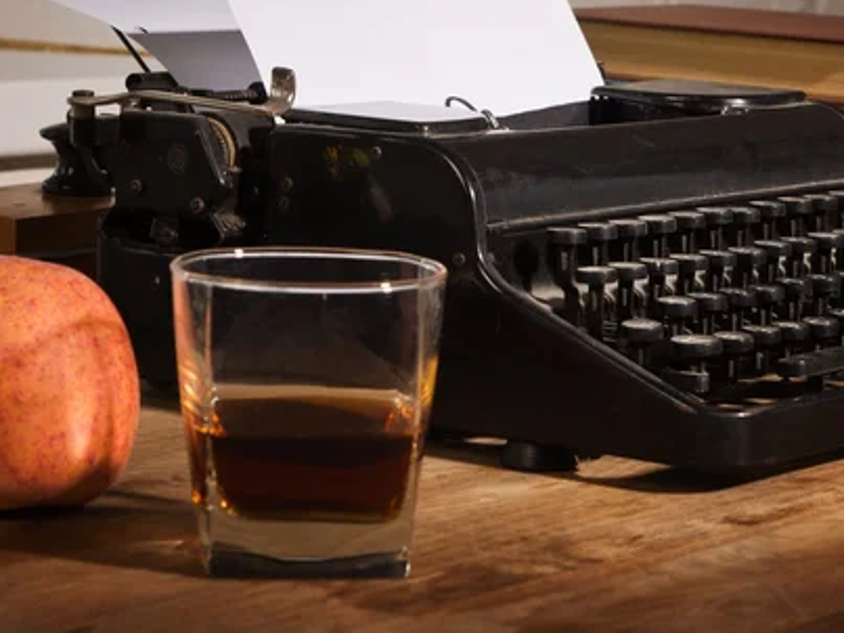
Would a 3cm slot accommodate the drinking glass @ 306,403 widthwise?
Nope.
